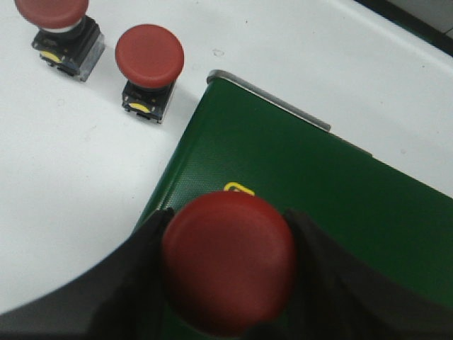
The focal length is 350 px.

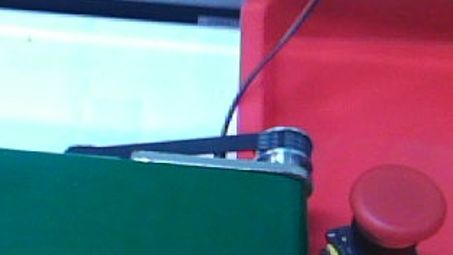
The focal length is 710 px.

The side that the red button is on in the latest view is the right.
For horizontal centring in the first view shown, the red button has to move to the right.
